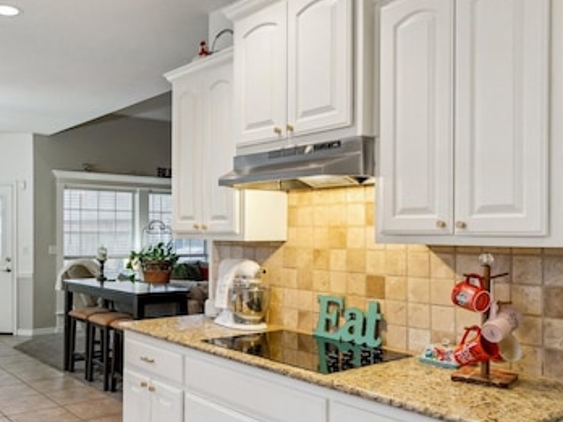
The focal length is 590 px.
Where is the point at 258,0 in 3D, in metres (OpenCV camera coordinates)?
(-0.11, -0.90, 2.57)

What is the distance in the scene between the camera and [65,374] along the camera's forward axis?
5256 millimetres

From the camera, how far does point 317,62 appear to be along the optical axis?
2.35 meters

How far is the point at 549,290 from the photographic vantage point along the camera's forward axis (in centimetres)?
206

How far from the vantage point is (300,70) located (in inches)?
94.8

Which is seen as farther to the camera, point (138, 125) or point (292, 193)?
point (138, 125)

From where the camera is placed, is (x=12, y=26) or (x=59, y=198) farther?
(x=59, y=198)

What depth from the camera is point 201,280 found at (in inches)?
247

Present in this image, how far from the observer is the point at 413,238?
2.12 m

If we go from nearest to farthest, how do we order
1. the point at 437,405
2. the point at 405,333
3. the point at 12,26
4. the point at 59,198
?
the point at 437,405, the point at 405,333, the point at 12,26, the point at 59,198

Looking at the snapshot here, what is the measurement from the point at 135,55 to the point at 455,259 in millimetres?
2850

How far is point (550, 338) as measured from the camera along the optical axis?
2.04m

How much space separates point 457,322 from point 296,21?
1.33 metres

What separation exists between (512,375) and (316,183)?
1075 millimetres

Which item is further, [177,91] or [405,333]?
[177,91]

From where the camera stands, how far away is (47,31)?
3.64 meters

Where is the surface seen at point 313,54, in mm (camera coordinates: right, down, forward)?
(116, -613, 2364)

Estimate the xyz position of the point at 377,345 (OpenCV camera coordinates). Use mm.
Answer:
(390, 555, 2481)

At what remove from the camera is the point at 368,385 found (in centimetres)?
188

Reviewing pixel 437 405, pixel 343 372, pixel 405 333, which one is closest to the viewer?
pixel 437 405

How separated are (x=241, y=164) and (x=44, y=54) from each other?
7.54 feet

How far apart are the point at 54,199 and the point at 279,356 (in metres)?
5.86

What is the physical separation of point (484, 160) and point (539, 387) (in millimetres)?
731
